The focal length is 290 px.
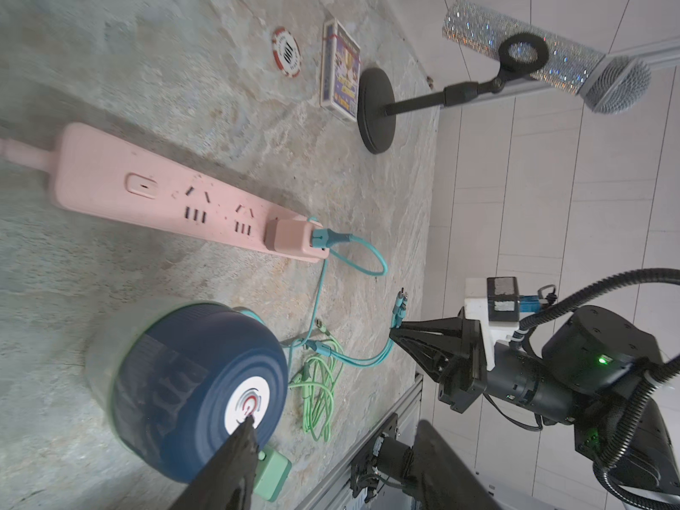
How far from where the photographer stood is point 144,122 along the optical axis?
197mm

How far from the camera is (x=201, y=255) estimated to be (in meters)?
0.236

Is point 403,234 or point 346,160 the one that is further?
point 403,234

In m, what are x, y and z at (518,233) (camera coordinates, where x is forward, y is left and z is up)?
(0.711, -0.438, 0.046)

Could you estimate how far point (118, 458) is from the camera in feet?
0.635

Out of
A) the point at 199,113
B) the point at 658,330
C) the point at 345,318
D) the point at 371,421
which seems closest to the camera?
the point at 199,113

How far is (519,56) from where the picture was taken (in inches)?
13.46

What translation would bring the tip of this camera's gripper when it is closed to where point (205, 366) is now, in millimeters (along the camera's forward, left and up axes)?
(37, 62, 6)

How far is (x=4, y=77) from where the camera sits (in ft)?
0.473

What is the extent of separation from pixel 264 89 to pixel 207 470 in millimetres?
293

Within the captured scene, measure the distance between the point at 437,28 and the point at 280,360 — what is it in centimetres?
61.4

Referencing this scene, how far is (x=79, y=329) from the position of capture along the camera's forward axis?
17.3cm

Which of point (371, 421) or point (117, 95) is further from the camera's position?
point (371, 421)

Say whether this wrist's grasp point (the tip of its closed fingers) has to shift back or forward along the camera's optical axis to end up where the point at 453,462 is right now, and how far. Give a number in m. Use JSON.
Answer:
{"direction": "back", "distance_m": 0.024}

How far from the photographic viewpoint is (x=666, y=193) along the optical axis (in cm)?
57.9

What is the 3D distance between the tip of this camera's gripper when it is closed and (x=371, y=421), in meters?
0.527

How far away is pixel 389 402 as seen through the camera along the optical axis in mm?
629

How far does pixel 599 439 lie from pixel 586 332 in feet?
0.353

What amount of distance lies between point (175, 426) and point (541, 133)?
0.855 m

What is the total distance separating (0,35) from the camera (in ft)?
0.468

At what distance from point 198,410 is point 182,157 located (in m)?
0.175

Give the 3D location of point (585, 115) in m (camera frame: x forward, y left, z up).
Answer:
(0.645, -0.538, 0.284)

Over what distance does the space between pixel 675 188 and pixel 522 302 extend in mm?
578

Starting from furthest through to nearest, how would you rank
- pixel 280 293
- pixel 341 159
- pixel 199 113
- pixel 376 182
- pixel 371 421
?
pixel 371 421, pixel 376 182, pixel 341 159, pixel 280 293, pixel 199 113

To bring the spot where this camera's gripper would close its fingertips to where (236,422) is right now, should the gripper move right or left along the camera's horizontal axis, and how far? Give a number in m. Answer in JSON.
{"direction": "left", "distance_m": 0.051}

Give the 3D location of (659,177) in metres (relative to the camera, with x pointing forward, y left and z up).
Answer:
(0.584, -0.636, 0.143)
